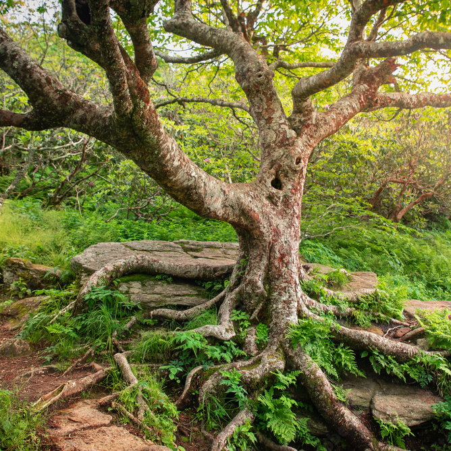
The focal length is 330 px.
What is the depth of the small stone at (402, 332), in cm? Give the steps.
Edges: (392, 337), (409, 327)
Real size ≈ 28.8 cm
Size in pixels = √((409 − 392)² + (337 − 327)²) = 20 px
Depth = focal length × real size ÷ size in pixels = 330 × 28.8 ÷ 20 = 475.2 cm
